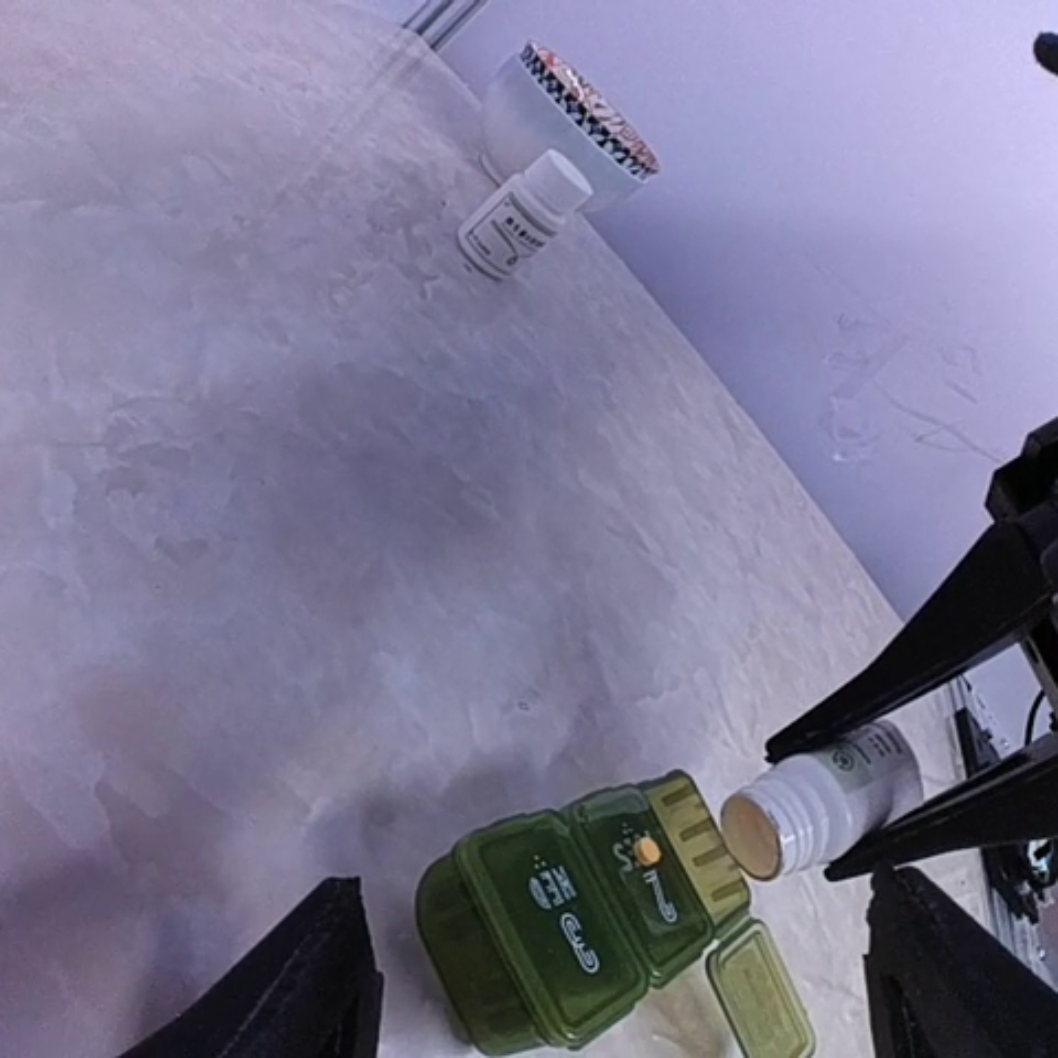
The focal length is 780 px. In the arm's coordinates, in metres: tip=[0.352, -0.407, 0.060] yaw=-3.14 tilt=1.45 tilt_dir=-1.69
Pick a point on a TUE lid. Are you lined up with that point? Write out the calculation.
TUE lid: pixel (748, 970)
Going straight down, the gripper lands at: (399, 995)
Offset right in the picture ≈ 0.083 m
Offset up in the picture ≈ 0.024 m
Picture right, in the arm's axes = (cos(yaw), sin(yaw)) = (cos(-3.14), sin(-3.14)) = (-1.000, -0.002)
Picture up, in the arm's axes = (-sin(yaw), cos(yaw)) = (0.002, -1.000)
Move = offset right * picture right + offset up * picture up = 0.083 * (-1.000, -0.002) + 0.024 * (0.002, -1.000) = (-0.083, -0.024) m
New position = tip + move = (0.352, -0.407) + (-0.083, -0.024) = (0.269, -0.431) m
Length of the move = sqrt((-0.083)^2 + (-0.024)^2) = 0.086 m
Lined up (within 0.02 m)? 0.086 >= 0.02, so no
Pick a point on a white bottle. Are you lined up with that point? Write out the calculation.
White bottle: pixel (527, 210)
Going straight down, the gripper lands at: (399, 995)
Offset right in the picture ≈ -0.040 m (measured parallel to the ground, though from here the point appears right of the landing spot)
Offset up in the picture ≈ 0.293 m
Picture right, in the arm's axes = (cos(yaw), sin(yaw)) = (cos(-3.14), sin(-3.14)) = (-1.000, -0.002)
Picture up, in the arm's axes = (-sin(yaw), cos(yaw)) = (0.002, -1.000)
Move = offset right * picture right + offset up * picture up = -0.040 * (-1.000, -0.002) + 0.293 * (0.002, -1.000) = (0.041, -0.293) m
New position = tip + move = (0.352, -0.407) + (0.041, -0.293) = (0.393, -0.700) m
Length of the move = sqrt(0.041^2 + (-0.293)^2) = 0.296 m
Lined up (within 0.02 m)? 0.296 >= 0.02, so no
